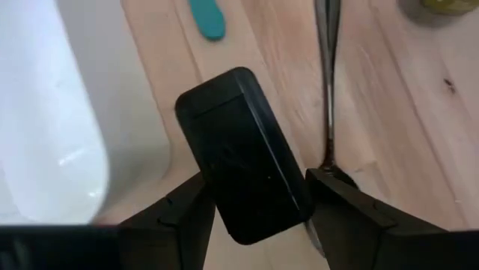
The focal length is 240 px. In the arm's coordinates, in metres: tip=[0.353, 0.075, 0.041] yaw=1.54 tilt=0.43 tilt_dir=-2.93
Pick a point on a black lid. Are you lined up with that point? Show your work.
Black lid: at (239, 153)
Where the gripper would land: (263, 176)
Error right in the image ≈ -0.007 m
Error up in the image ≈ 0.011 m
Image right, in the arm's axes = (cos(yaw), sin(yaw)) = (cos(1.54), sin(1.54)) = (0.031, 1.000)
Image up, in the arm's axes = (-sin(yaw), cos(yaw)) = (-1.000, 0.031)
Move = error right × image right + error up × image up = -0.007 × (0.031, 1.000) + 0.011 × (-1.000, 0.031) = (-0.011, -0.007) m
New position = tip + move = (0.353, 0.075) + (-0.011, -0.007) = (0.342, 0.068) m
Distance to move = √((-0.011)² + (-0.007)²) = 0.013 m
Lined up (within 0.02 m)? 0.013 < 0.02, so yes
